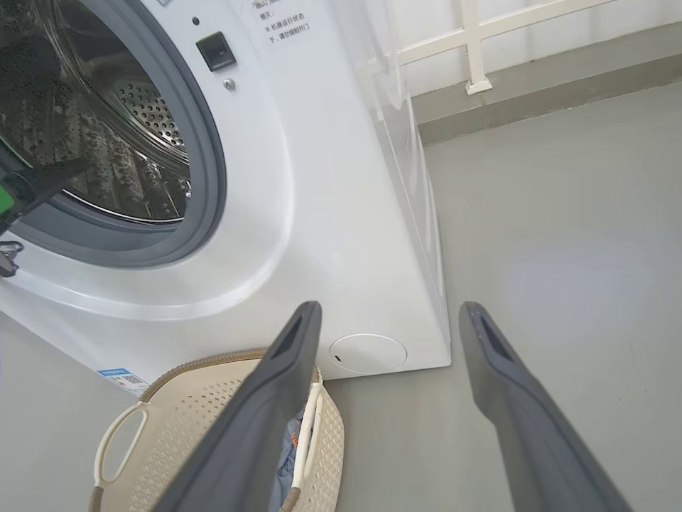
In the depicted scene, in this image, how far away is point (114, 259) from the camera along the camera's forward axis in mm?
438

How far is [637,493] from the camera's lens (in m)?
0.301

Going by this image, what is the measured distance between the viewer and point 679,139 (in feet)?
2.008

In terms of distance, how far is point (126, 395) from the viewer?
0.725 metres

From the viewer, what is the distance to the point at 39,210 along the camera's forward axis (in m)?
0.443

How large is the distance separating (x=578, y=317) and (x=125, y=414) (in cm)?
63.7

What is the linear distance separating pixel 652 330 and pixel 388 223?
0.387 metres

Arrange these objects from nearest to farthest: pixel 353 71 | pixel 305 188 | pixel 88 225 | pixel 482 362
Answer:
pixel 482 362, pixel 353 71, pixel 305 188, pixel 88 225

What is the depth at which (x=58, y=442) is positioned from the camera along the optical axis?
2.355ft

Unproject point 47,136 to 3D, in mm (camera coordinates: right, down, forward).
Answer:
(-471, -193, 595)

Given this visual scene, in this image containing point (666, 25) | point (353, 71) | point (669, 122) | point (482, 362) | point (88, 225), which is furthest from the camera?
point (666, 25)

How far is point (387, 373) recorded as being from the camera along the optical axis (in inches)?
20.66

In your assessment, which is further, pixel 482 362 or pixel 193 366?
pixel 193 366

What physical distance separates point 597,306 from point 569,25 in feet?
3.058

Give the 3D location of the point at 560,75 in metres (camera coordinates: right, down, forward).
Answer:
(0.587, -0.484, 0.855)

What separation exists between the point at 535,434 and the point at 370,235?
0.284 meters

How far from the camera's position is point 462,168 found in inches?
33.11

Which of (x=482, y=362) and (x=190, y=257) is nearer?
(x=482, y=362)

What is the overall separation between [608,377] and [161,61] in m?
0.561

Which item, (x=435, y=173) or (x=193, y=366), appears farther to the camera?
(x=435, y=173)

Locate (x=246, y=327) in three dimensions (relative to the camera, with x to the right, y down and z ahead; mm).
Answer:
(-119, 93, 464)

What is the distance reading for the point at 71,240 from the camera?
437 millimetres

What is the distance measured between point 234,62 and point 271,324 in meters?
0.299
